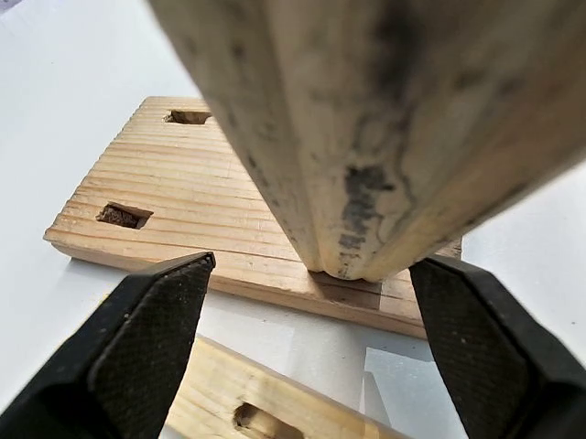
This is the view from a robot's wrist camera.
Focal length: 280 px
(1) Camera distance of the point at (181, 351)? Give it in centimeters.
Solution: 7.6 cm, roughly.
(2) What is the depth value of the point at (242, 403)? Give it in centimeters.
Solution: Depth: 11.0 cm.
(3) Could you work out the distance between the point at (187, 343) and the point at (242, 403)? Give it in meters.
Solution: 0.048 m
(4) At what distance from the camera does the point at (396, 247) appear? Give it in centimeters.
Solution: Roughly 7.0 cm.
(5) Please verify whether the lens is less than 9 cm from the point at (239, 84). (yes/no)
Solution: yes
